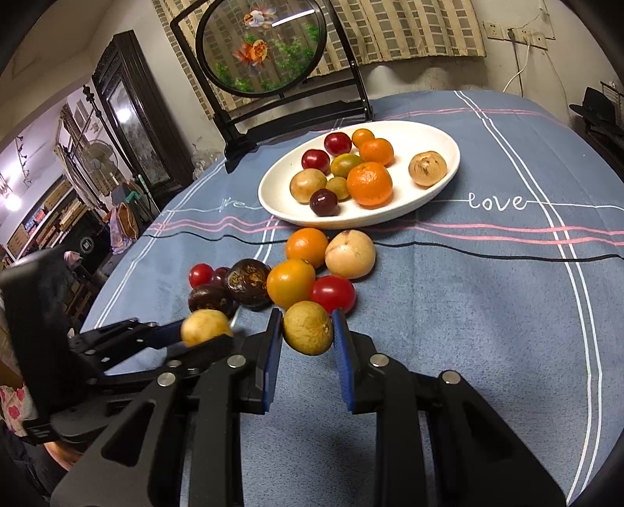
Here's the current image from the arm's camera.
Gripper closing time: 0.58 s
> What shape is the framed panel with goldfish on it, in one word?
Round
> Please compute the straight-line distance between the plate located at (436, 187) and the brownish fruit located at (307, 327). Answer in a sentence.
Measured point to point, the plate located at (436, 187) and the brownish fruit located at (307, 327) are 15.9 cm apart.
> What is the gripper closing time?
The gripper closing time is 0.58 s.
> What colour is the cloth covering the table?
The cloth covering the table is blue.
> How far from pixel (261, 120) is pixel (242, 235)? Answer in a sentence.
The straight-line distance between pixel (242, 235) and pixel (261, 120) is 115.6 cm.
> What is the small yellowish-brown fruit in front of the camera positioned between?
The two gripper jaws
